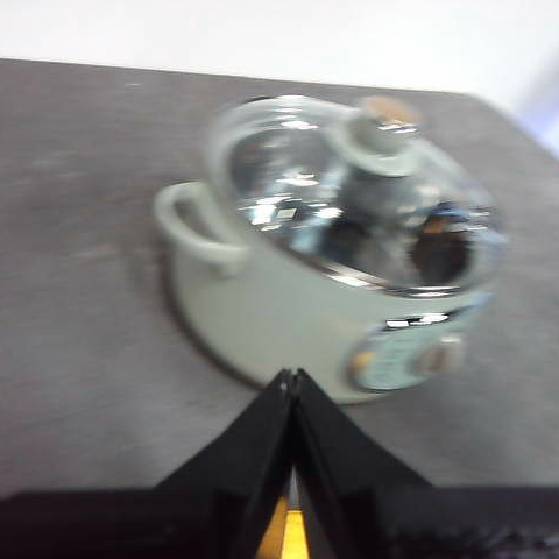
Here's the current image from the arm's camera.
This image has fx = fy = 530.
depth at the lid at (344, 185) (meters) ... 0.411
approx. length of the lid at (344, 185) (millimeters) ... 233
